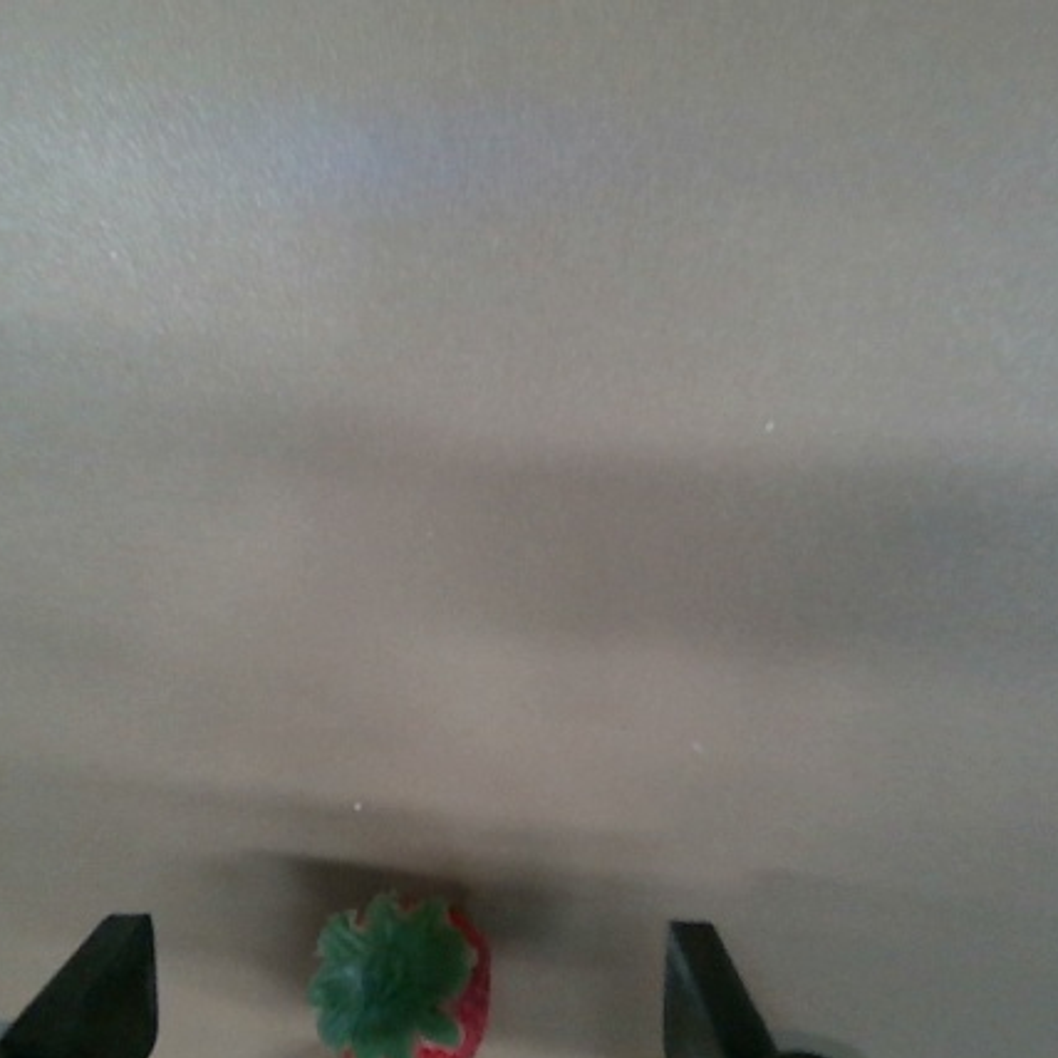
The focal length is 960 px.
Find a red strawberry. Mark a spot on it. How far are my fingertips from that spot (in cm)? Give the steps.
Where the fingertips would meet: pixel (418, 947), depth ~ 16.4 cm
Red strawberry: pixel (402, 989), depth ~ 16.0 cm
Ahead = object depth - fingertip depth = 16.0 - 16.4 = -0.4 cm
Right of the fingertips ~ -0.2 cm
Down from the fingertips ~ 0.6 cm
Distance = sqrt(ahead**2 + right**2 + down**2) = sqrt((-0.4)**2 + (-0.2)**2 + 0.6**2) = 0.7 cm
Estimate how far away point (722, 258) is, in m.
0.147
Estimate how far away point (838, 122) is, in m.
0.141
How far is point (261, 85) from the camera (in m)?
0.146
